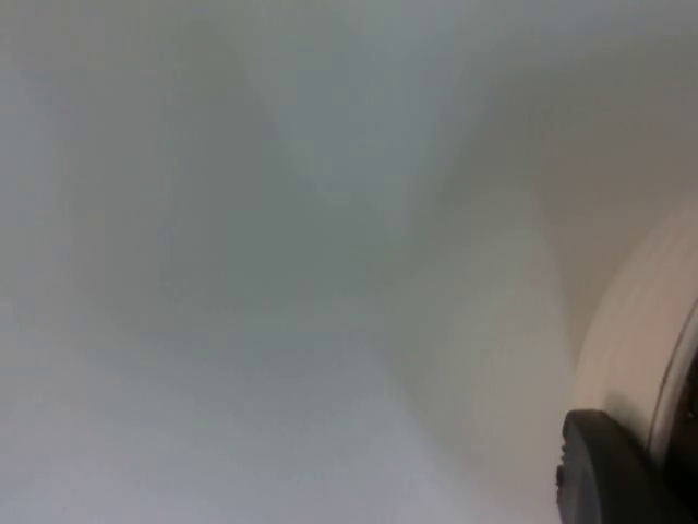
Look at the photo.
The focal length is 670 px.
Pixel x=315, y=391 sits 18 cm from the camera.
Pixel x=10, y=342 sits 17 cm from the camera.
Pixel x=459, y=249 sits 17 cm from the camera.
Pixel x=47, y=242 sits 17 cm from the camera.
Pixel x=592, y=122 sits 17 cm from the camera.
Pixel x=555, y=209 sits 17 cm from the camera.
